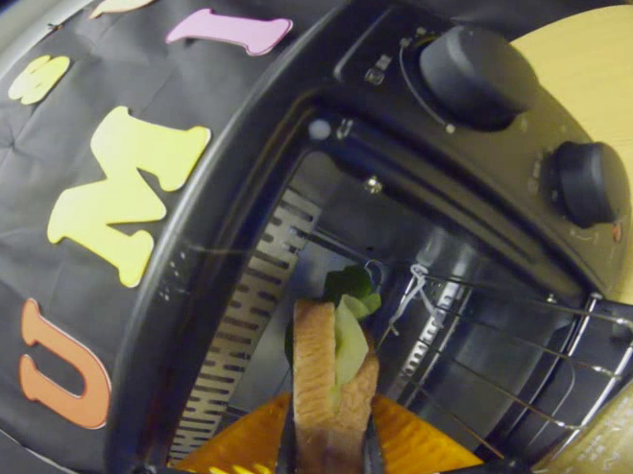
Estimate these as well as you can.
Kindly provide the distance between pixel <124, 95> and pixel <100, 94>. In cm, please. Number only. 10.4
Please determine how far apart pixel <177, 121> and pixel <129, 138> are. In cm, please. Number only. 11.6
distance camera pixel <100, 94>
In cm, please. Number only. 57.6
